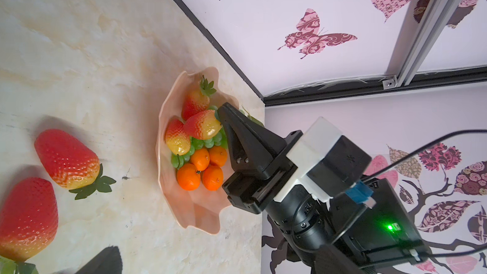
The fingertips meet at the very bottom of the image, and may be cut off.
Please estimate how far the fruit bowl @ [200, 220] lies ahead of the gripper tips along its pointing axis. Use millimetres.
180 mm ahead.
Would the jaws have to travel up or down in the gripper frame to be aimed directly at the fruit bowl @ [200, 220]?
Go down.
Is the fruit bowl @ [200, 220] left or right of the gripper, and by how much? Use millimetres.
Roughly 24 mm left.
